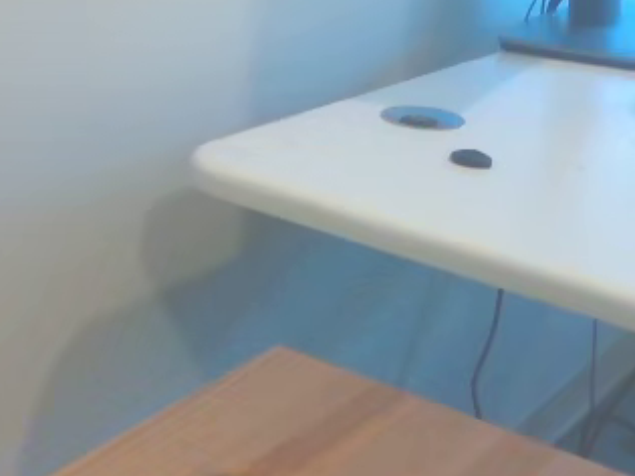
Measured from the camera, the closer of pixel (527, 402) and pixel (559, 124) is pixel (559, 124).
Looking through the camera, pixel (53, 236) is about 83.7 cm away.
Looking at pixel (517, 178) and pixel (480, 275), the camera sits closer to pixel (480, 275).
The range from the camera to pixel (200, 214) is 96.8 cm.
